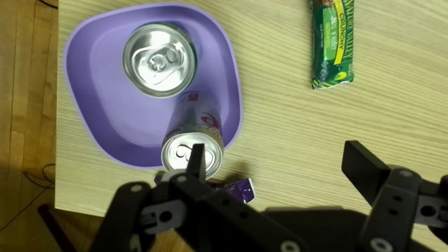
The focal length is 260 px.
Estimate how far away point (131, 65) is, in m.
0.192
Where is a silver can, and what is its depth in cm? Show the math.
Position in the image: (159, 53)
Edges: (135, 84), (185, 34)
Apparent size = √((185 - 135)² + (84 - 34)²) = 71 px
Real size ≈ 5.5 cm
Depth = focal length · real size / apparent size = 260 · 5.5 / 71 = 20.1 cm
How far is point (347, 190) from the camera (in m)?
0.388
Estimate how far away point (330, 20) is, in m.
0.261
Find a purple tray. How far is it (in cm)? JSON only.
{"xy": [125, 116], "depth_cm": 32.2}
